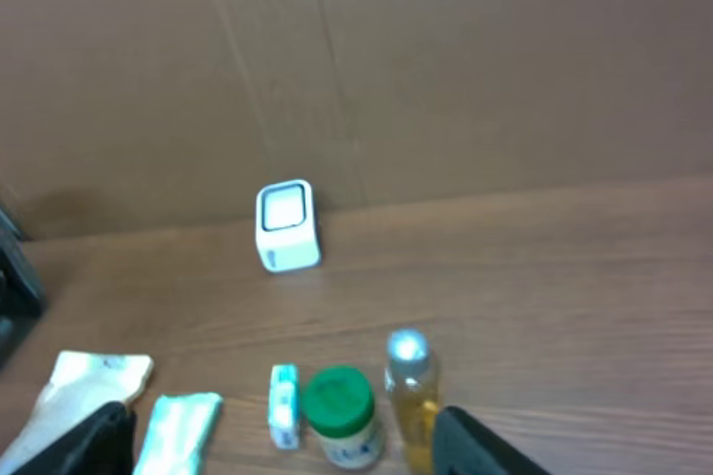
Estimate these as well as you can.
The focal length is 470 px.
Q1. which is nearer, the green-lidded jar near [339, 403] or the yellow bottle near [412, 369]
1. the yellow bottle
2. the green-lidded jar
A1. 1. the yellow bottle

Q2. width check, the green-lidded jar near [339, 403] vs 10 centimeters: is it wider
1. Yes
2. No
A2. 2. No

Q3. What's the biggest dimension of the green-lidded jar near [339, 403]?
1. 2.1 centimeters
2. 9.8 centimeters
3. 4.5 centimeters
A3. 2. 9.8 centimeters

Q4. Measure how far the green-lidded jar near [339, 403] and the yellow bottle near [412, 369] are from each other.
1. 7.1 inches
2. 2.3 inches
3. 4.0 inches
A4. 3. 4.0 inches

